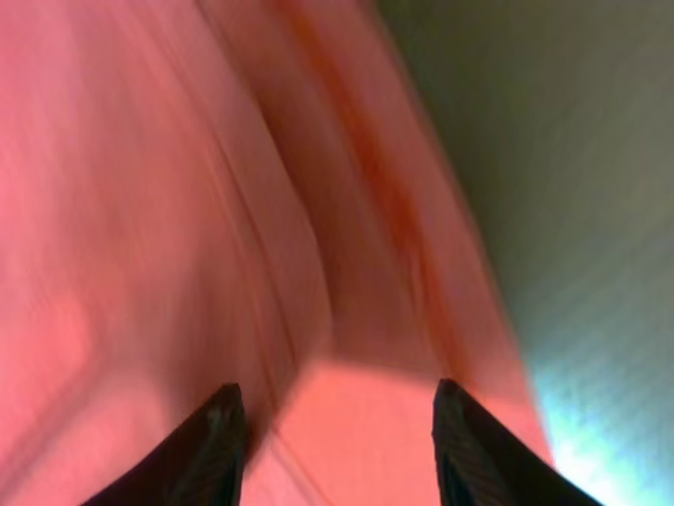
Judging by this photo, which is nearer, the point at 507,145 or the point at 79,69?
the point at 507,145

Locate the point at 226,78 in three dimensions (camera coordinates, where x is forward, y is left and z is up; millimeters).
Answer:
(108, 26, 42)

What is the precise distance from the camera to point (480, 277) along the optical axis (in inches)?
4.03

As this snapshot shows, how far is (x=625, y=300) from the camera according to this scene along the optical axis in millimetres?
97

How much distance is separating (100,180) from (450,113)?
92 millimetres

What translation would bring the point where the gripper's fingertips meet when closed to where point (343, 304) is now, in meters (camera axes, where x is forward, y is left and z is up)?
(0.018, -0.002, 0.022)

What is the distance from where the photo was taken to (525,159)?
0.316ft

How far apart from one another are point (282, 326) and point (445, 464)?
5.0 cm

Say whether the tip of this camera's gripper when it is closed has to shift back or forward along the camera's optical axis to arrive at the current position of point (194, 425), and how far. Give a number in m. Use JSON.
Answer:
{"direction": "back", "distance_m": 0.022}

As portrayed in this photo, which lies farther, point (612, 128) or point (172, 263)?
point (172, 263)

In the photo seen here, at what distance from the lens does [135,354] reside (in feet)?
0.412

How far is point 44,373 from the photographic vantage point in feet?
0.442

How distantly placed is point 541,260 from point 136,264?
0.334ft

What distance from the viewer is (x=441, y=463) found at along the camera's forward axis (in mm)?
88

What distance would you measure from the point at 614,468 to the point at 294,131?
0.107 metres

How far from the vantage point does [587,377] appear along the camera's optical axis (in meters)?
0.101

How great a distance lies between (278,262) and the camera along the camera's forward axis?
0.113 meters

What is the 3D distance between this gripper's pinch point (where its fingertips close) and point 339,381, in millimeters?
22

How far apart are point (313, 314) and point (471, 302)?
0.125 feet

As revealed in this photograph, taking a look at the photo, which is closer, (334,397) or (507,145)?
(507,145)

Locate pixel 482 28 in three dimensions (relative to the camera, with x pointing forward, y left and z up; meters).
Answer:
(0.094, -0.030, 0.047)

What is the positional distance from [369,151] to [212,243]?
4.6 centimetres

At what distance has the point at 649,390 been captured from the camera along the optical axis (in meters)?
0.099

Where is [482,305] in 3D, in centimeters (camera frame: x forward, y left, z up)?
(10.3, -3.3, -1.2)

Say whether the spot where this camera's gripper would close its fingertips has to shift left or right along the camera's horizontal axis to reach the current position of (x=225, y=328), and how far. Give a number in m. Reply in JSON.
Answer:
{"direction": "left", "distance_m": 0.028}
